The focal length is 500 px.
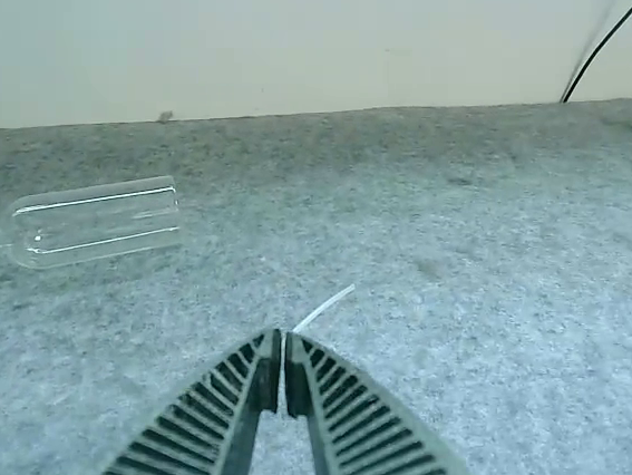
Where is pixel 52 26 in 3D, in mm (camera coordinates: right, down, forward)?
(-195, -156, 376)

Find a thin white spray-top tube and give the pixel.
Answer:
(322,309)

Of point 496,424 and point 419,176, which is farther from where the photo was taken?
point 419,176

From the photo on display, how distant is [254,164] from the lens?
1.270ft

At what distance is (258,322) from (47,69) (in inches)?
11.07

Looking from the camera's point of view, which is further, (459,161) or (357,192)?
(459,161)

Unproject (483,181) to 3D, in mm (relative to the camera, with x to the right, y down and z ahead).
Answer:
(127, -43, 384)

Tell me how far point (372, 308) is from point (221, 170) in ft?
0.562

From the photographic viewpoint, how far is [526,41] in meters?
0.476

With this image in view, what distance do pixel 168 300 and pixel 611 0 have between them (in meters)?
0.479

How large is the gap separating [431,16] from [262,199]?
0.762 ft

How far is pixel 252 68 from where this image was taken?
43.0cm

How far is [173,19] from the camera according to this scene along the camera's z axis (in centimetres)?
39.3

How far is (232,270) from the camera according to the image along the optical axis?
0.293 metres

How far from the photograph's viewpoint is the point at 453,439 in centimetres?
21.6

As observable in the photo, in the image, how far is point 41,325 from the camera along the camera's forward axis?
0.839 ft

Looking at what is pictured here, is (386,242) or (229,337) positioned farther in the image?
(386,242)

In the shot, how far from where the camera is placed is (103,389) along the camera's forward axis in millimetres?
228
